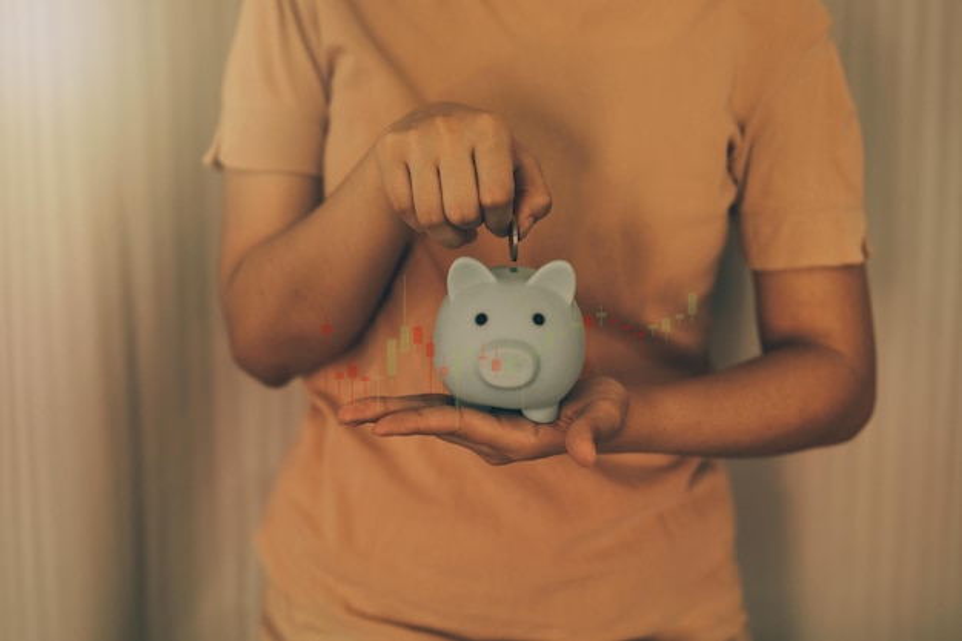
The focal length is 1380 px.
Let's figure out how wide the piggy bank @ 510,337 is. Around 9.2 cm, I'd say.
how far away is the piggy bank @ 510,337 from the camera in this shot 81.1 cm from the camera.
